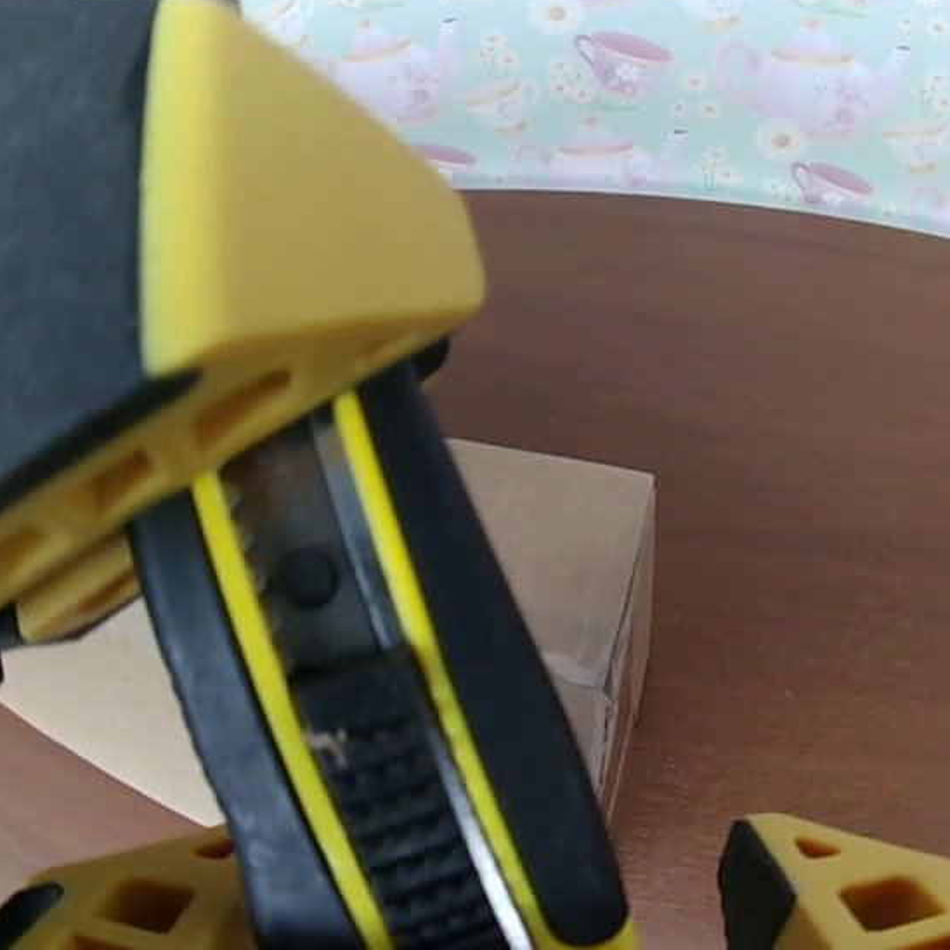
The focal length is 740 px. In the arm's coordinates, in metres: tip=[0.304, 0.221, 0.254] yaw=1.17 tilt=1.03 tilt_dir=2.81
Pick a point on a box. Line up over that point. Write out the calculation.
Box: at (559, 555)
Where the gripper would land: (542, 839)
Offset right in the image ≈ -0.002 m
Offset up in the image ≈ 0.079 m
Image right, in the arm's axes = (cos(yaw), sin(yaw)) = (cos(1.17), sin(1.17)) = (0.390, 0.921)
Image up, in the arm's axes = (-sin(yaw), cos(yaw)) = (-0.921, 0.390)
Move = offset right × image right + offset up × image up = -0.002 × (0.390, 0.921) + 0.079 × (-0.921, 0.390) = (-0.074, 0.029) m
Goal = tip + move = (0.304, 0.221) + (-0.074, 0.029) = (0.230, 0.250) m
Distance to move = √((-0.074)² + 0.029²) = 0.079 m
Lined up before moving (within 0.02 m)? 0.079 ≥ 0.02, so no
